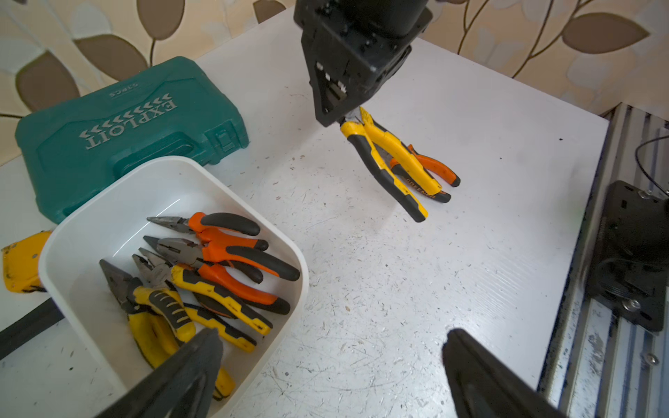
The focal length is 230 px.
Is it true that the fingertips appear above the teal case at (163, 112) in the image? No.
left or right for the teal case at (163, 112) Left for the teal case at (163, 112).
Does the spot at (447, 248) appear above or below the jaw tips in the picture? In the picture, the spot at (447, 248) is above the jaw tips.
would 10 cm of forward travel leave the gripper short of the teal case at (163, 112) yes
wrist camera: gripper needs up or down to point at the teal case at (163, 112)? Up, in the camera frame.
